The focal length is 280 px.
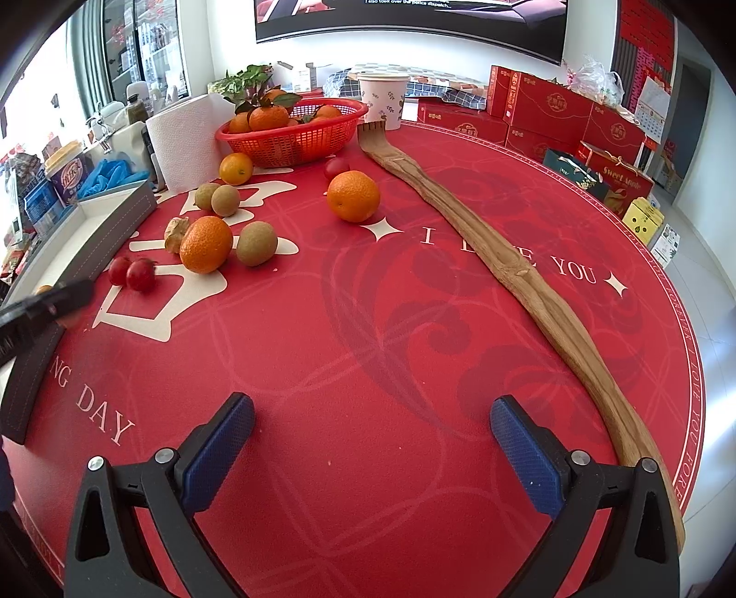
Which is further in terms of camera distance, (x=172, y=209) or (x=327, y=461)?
(x=172, y=209)

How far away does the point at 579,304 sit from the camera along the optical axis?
14.9cm

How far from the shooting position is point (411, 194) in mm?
217

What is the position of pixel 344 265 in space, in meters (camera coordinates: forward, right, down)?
(0.165, -0.016, -0.029)

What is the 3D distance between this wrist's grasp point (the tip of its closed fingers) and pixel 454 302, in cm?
6.4

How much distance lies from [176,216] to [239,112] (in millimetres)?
142

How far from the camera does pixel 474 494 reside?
0.090m

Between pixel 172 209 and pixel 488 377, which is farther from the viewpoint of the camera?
pixel 172 209

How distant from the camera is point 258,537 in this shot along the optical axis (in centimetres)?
7.9

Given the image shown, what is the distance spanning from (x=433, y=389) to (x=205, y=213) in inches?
9.12

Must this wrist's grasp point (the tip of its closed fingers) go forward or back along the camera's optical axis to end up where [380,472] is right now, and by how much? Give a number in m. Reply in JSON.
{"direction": "back", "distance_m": 0.031}

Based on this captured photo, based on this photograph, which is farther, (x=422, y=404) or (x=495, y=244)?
(x=495, y=244)

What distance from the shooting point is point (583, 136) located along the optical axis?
0.868 m

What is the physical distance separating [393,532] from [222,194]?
239mm

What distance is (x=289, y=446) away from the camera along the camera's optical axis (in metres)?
0.103

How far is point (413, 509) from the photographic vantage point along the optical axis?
0.088 m

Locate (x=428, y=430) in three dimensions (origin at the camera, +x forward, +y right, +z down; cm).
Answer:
(10.8, 2.3, 4.8)

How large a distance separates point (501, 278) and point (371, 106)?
0.308m

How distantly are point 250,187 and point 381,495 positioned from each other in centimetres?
26.3

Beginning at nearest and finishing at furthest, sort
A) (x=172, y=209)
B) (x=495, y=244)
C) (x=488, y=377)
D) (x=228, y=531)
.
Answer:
(x=228, y=531)
(x=488, y=377)
(x=495, y=244)
(x=172, y=209)

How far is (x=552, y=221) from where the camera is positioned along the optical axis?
20.8 centimetres

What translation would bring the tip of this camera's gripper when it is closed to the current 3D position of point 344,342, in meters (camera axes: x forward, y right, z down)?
(0.004, -0.013, -0.024)

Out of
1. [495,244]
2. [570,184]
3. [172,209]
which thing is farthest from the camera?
[570,184]

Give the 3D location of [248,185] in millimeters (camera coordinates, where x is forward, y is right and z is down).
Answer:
(237, -118, -126)

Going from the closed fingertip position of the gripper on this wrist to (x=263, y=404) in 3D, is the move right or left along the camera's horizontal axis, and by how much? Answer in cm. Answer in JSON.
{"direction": "left", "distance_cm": 4.8}

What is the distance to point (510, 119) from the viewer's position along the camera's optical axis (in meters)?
0.951

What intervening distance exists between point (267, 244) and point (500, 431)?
0.499ft
